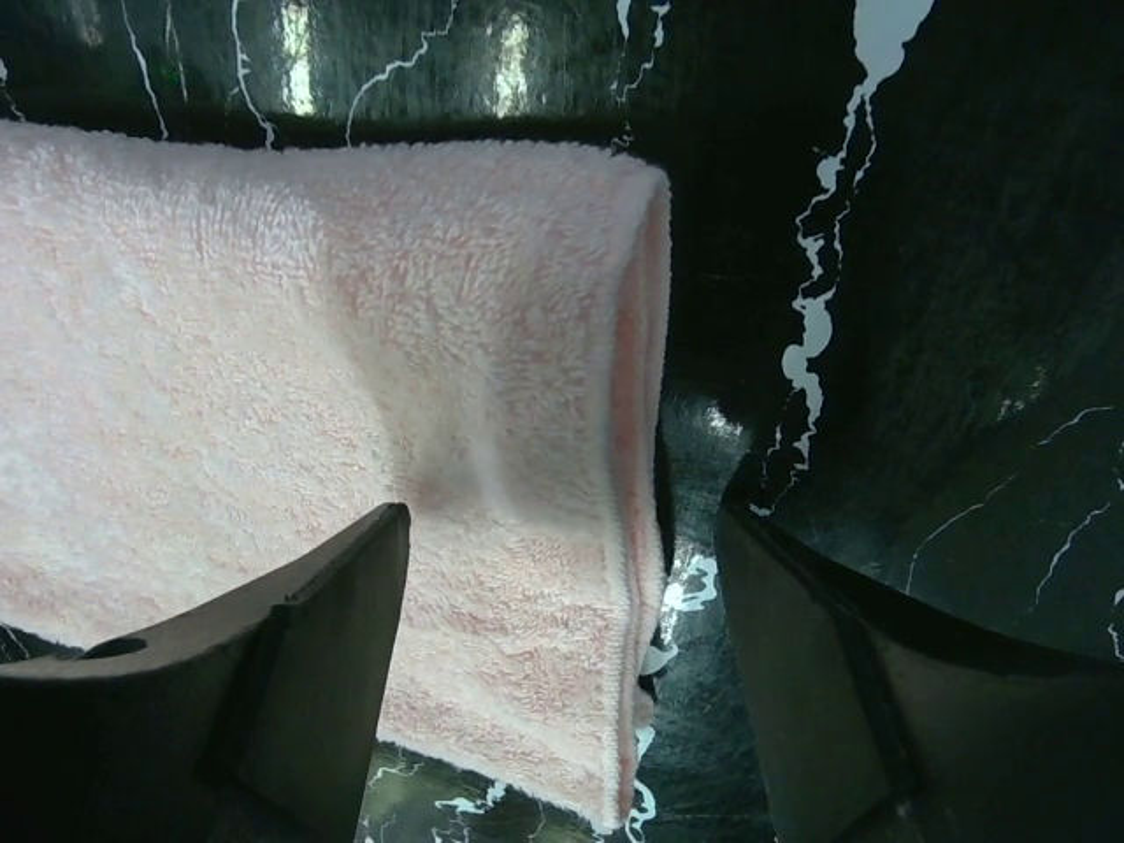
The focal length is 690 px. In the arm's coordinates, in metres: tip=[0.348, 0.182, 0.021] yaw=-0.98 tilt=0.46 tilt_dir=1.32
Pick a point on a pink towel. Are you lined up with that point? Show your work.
Pink towel: at (259, 346)
Where the gripper would land: (560, 518)
Error right in the image ≈ -0.064 m
Error up in the image ≈ 0.036 m
Image right, in the arm's axes = (cos(yaw), sin(yaw)) = (cos(-0.98), sin(-0.98)) = (0.557, -0.830)
Image up, in the arm's axes = (-sin(yaw), cos(yaw)) = (0.830, 0.557)
Move = error right · image right + error up · image up = -0.064 · (0.557, -0.830) + 0.036 · (0.830, 0.557) = (-0.006, 0.073) m
Goal = tip + move = (0.348, 0.182) + (-0.006, 0.073) = (0.342, 0.255) m
Distance to move = √((-0.006)² + 0.073²) = 0.073 m
Lined up (within 0.02 m)? 0.073 ≥ 0.02, so no
